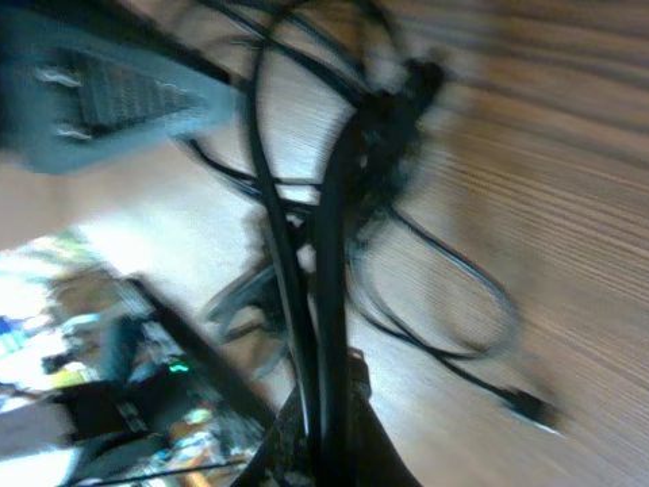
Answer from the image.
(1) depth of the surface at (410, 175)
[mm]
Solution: 177
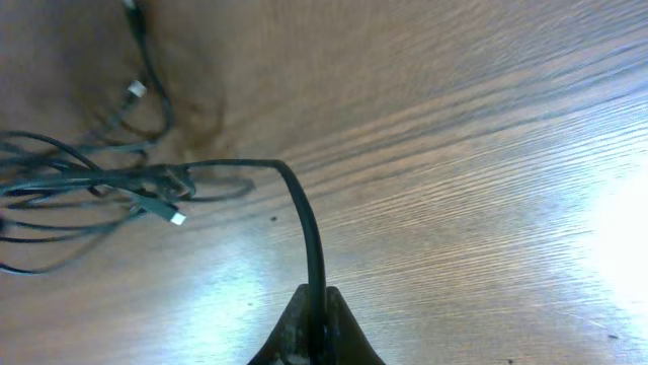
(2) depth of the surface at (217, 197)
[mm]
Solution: 251
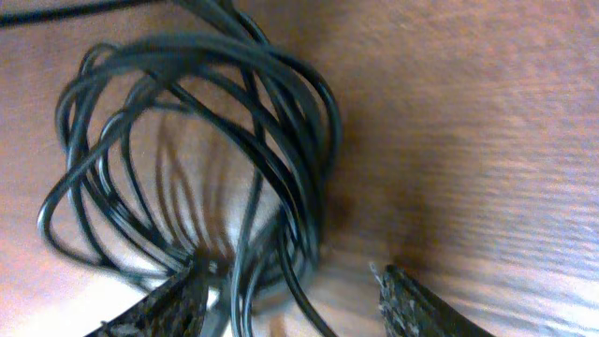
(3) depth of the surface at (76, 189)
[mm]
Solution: 159
